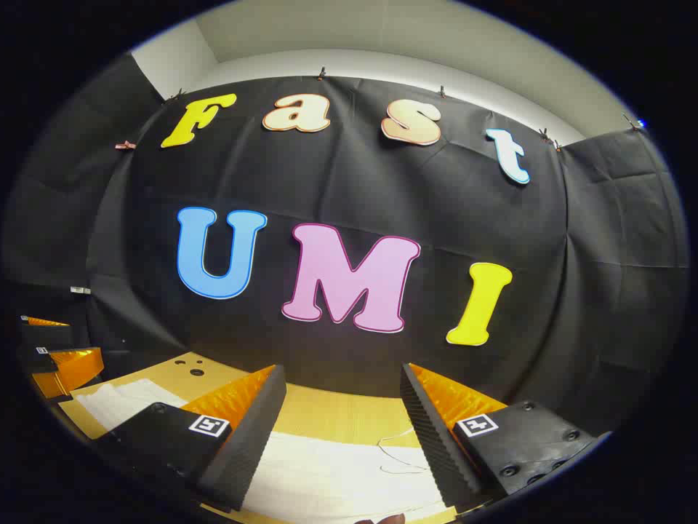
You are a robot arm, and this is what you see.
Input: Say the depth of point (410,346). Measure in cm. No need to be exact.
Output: About 67 centimetres.
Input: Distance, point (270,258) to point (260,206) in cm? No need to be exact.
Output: About 19 centimetres.
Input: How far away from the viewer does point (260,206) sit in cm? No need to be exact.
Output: About 66 centimetres.
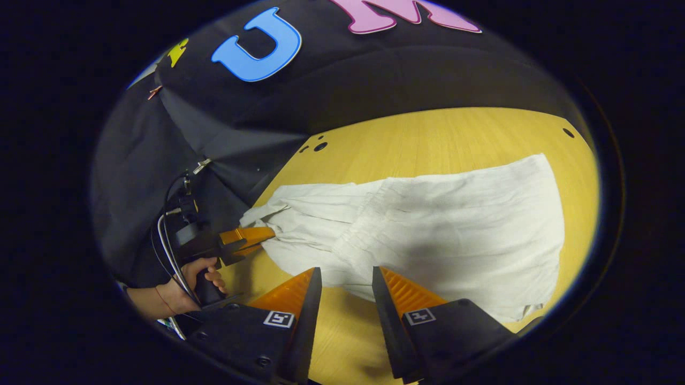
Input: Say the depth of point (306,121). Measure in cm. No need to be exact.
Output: About 61 centimetres.
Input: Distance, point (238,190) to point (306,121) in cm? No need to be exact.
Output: About 61 centimetres.
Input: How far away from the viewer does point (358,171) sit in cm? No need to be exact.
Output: About 41 centimetres.
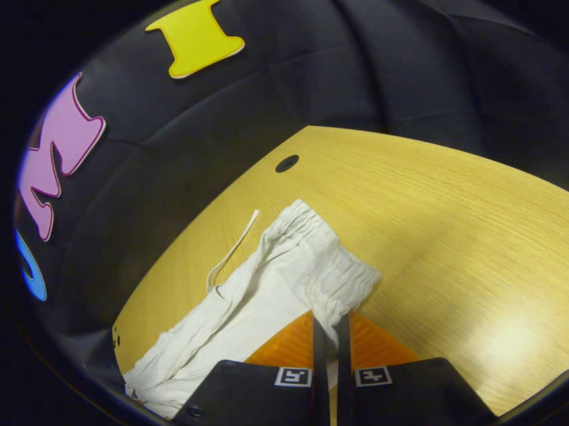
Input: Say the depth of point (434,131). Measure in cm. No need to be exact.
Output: About 37 centimetres.
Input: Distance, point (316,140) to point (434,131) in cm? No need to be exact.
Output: About 28 centimetres.
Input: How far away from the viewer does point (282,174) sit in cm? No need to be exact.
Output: About 38 centimetres.
